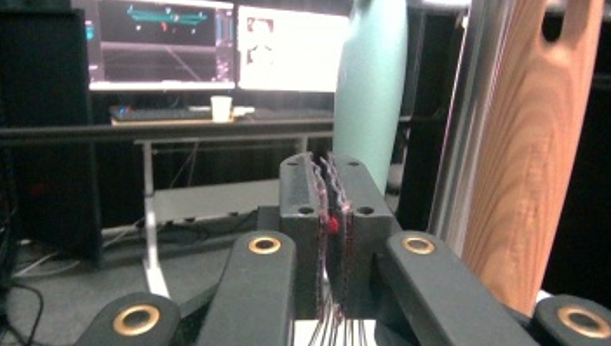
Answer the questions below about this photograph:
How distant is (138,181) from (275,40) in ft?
3.348

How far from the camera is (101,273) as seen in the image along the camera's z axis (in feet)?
5.384

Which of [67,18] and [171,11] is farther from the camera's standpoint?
[171,11]

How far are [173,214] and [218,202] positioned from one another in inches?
8.15

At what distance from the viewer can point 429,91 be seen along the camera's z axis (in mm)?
1545

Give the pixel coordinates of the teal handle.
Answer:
(371, 70)

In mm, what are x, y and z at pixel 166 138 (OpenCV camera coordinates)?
(-386, -96, 1027)

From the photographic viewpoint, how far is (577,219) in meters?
1.230

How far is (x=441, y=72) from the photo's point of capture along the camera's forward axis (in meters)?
1.510

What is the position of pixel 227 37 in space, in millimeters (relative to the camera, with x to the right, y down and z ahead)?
(-320, -553, 1523)

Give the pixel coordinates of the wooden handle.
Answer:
[526,159]

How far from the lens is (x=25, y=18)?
4.415 ft

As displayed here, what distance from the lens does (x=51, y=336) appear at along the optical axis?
4.148 feet

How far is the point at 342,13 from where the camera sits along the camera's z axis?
2170 mm

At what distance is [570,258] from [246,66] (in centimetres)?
136.2

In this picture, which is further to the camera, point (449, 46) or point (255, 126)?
point (449, 46)

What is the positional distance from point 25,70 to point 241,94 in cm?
86.3

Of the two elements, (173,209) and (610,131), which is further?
(173,209)

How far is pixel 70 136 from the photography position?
89.3 centimetres
